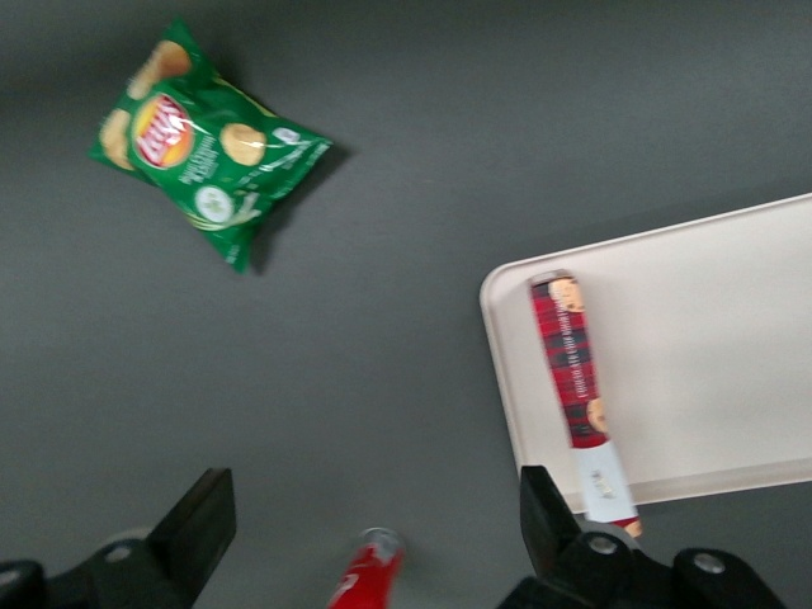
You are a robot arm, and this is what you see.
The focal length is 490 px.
In gripper coordinates, the vertical delta from the gripper's pointing axis to the bottle is 0.25 m down.
Relative to the jaws, the side-to-side position of the red cookie box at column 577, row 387 is 0.15 m to the right.
Measured sideways from the fingers, the position of the tray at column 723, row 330 is 0.32 m to the right.
Only counting the approach direction, the tray is forward of the fingertip plane by 0.31 m.
The red cookie box sits 0.41 m from the camera.
